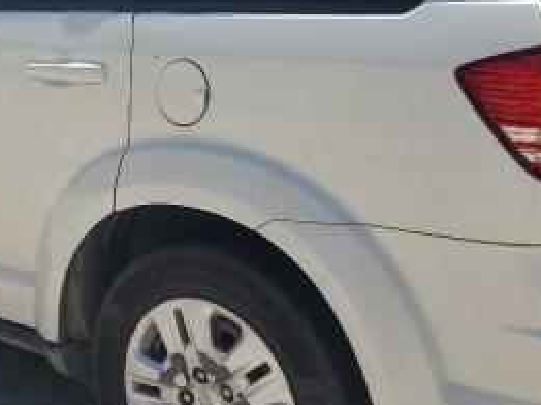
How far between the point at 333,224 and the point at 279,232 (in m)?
0.13

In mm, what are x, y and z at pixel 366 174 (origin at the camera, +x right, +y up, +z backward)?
(204, 61, -2224)

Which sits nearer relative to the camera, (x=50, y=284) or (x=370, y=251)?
(x=370, y=251)

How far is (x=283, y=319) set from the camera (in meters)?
2.39

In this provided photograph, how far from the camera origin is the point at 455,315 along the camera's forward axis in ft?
7.23

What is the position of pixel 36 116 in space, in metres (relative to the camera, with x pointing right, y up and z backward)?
(-0.64, 0.23, -2.76)

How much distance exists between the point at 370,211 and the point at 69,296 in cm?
102

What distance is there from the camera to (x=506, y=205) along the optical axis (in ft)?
6.88

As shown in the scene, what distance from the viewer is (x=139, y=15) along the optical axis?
2608mm

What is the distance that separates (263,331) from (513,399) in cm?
57

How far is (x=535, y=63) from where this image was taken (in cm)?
207

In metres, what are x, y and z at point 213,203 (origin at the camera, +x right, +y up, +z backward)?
(-0.13, 0.00, -2.43)

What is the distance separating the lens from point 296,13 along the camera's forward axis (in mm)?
2379

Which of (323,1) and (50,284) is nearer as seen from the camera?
(323,1)

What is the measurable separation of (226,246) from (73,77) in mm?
621

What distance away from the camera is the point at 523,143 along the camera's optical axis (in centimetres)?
209

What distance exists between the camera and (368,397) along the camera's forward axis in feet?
7.95

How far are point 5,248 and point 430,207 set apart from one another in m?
1.36

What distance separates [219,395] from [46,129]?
84 cm

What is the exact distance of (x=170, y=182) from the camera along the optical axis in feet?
8.16
